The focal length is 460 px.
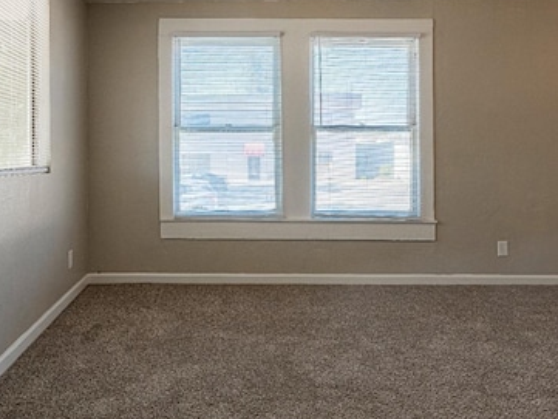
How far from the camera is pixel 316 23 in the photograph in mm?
3694

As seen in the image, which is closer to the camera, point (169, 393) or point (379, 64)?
point (169, 393)

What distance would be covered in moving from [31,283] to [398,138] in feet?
9.67

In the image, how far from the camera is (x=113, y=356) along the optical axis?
242 centimetres

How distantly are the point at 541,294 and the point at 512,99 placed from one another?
155cm

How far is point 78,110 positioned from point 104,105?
11.9 inches

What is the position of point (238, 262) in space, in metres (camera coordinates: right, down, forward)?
(-0.36, 0.44, 3.88)

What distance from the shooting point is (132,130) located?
12.0 ft

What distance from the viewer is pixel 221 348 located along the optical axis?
2.59 m

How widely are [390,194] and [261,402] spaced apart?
91.9 inches

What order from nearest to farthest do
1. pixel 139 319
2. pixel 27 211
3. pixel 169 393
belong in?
pixel 169 393, pixel 27 211, pixel 139 319

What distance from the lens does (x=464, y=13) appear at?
382 cm

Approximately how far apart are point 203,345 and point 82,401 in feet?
2.54

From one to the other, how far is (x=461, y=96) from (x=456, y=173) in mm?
636

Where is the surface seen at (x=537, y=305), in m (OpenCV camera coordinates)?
(1.81, 0.66, 3.54)

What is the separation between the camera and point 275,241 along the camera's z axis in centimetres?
388

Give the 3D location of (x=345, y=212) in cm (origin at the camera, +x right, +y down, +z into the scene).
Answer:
(53, 1, 390)

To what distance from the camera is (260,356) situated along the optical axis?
2512 millimetres

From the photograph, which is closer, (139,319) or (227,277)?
(139,319)

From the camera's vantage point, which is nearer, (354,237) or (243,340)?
(243,340)

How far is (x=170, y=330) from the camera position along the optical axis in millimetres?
2819

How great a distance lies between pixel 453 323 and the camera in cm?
311

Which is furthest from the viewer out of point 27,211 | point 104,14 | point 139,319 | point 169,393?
point 104,14
